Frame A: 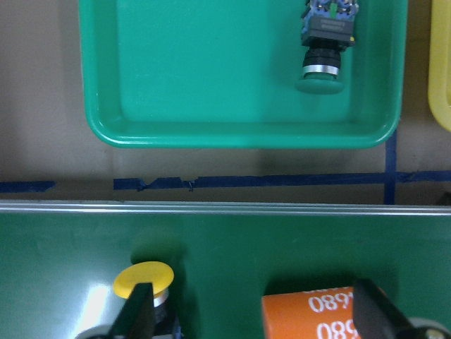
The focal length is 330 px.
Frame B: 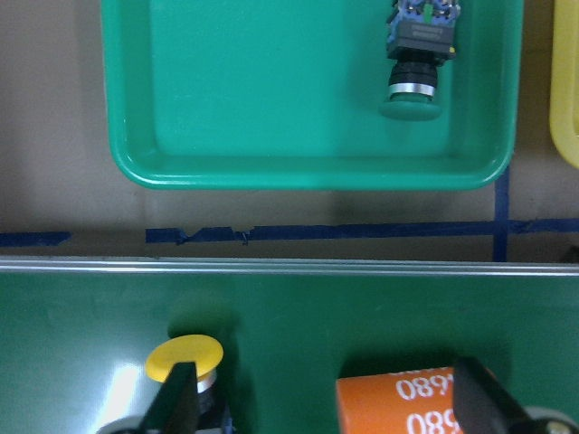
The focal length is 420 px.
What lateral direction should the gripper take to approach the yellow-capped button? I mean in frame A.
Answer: left
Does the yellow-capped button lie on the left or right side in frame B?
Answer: left
